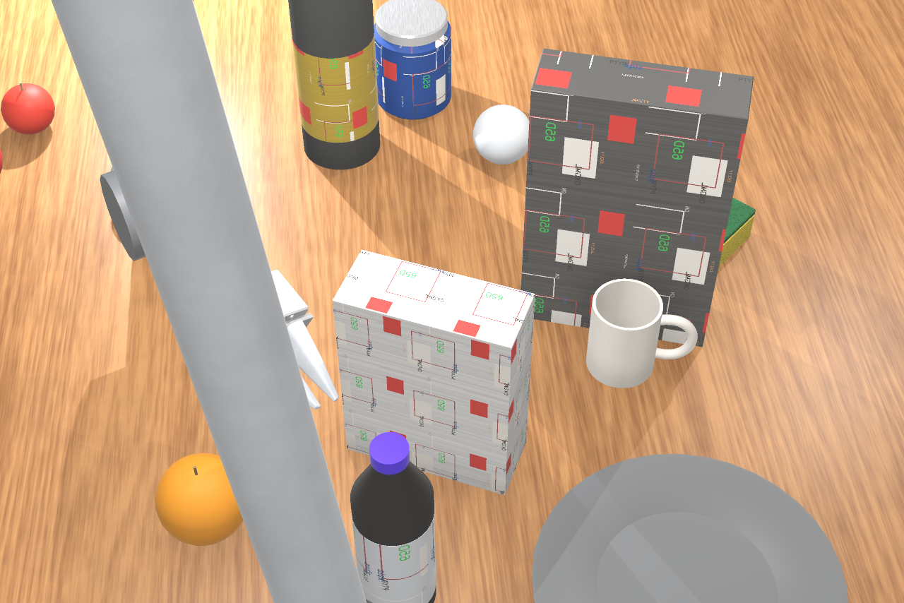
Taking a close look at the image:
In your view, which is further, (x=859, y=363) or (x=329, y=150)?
(x=329, y=150)

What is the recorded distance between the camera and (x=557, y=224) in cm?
127.2

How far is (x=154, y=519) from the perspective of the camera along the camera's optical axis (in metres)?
1.212

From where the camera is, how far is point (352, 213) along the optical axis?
4.865ft

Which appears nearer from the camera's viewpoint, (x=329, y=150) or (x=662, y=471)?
(x=662, y=471)

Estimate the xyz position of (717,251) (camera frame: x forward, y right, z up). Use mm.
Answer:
(1251, 245, 46)

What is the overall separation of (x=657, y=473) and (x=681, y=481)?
0.023 metres

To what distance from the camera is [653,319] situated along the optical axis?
4.278 ft

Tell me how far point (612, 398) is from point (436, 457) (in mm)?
194

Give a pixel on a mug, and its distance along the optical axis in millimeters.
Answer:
(630, 346), 1268 millimeters

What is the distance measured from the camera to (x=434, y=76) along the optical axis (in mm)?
1549

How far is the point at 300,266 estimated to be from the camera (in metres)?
1.428

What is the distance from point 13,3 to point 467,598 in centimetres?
105.2

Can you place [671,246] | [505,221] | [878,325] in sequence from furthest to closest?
1. [505,221]
2. [878,325]
3. [671,246]

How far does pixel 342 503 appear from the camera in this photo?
122.2 centimetres

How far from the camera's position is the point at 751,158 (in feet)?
5.063

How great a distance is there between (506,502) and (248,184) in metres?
0.510

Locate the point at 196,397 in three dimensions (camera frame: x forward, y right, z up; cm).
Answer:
(130.7, -24.7, -9.2)
